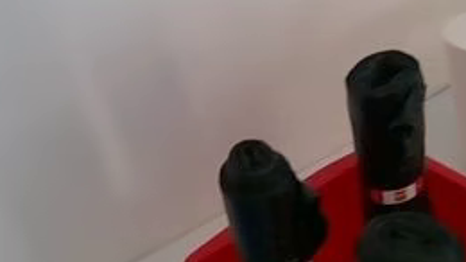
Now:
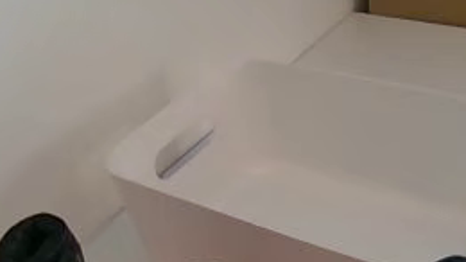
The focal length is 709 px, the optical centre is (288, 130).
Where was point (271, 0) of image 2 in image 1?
out of view
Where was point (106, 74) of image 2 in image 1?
out of view
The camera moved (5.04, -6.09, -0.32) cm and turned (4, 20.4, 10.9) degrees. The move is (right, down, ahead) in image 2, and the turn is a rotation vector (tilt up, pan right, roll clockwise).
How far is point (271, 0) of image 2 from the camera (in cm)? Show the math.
Same point in image 1: out of view, so can't triangulate
Estimated depth ~ 80.6 cm
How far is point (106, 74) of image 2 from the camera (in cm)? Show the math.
Same point in image 1: out of view, so can't triangulate
Estimated depth ~ 61.3 cm
